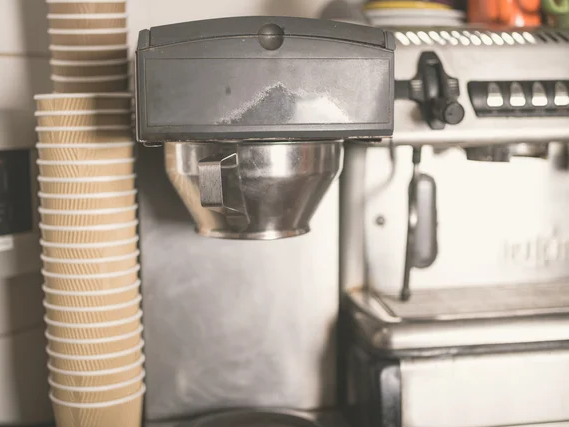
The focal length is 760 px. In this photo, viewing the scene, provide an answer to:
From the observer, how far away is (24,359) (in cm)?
109

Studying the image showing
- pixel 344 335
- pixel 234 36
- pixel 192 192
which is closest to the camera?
pixel 234 36

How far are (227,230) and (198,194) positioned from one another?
5 cm

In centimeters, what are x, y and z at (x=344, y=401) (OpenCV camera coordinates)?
(8, 26, 105)

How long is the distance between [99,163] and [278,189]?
0.23 meters

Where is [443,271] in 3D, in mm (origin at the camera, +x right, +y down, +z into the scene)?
(223, 81, 1060)

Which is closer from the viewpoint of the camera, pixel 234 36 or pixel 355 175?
pixel 234 36

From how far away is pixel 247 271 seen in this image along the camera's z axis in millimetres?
1008

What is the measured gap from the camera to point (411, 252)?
99 cm

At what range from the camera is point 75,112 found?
0.88 m

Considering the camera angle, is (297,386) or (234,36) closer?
(234,36)

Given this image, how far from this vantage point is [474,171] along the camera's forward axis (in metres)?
1.05

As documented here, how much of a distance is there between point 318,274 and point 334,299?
4cm

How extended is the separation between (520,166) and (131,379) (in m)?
0.60

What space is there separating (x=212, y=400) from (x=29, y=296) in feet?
1.01

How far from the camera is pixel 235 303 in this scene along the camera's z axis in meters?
1.01

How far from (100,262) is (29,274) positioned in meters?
0.24

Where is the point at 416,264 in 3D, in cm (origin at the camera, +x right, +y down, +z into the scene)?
(18, 7, 105)

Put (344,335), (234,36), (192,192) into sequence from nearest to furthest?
(234,36) < (192,192) < (344,335)

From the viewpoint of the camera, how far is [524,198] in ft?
3.52

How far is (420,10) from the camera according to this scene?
3.29 ft

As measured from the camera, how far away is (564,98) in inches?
36.7

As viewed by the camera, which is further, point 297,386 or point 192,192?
point 297,386
